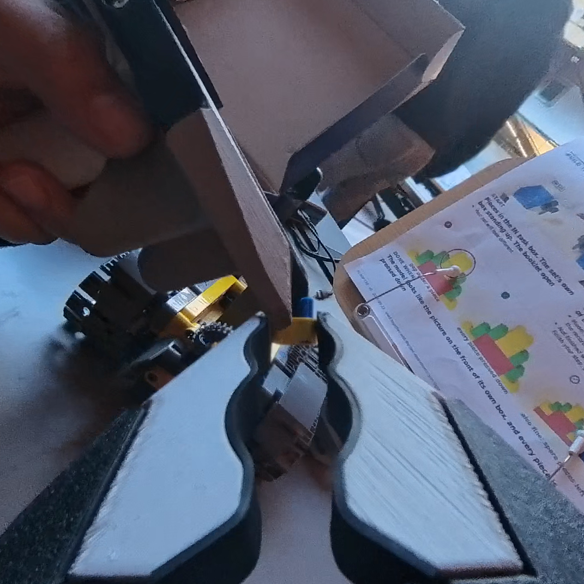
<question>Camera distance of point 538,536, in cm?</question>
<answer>6.2 centimetres.</answer>
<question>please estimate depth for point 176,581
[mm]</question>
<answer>57 millimetres.</answer>
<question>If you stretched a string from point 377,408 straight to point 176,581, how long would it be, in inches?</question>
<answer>2.0 inches.</answer>
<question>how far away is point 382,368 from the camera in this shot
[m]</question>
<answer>0.105 metres.</answer>
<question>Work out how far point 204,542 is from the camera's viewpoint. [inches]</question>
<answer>2.4 inches.</answer>
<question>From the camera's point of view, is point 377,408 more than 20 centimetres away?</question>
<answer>No.</answer>
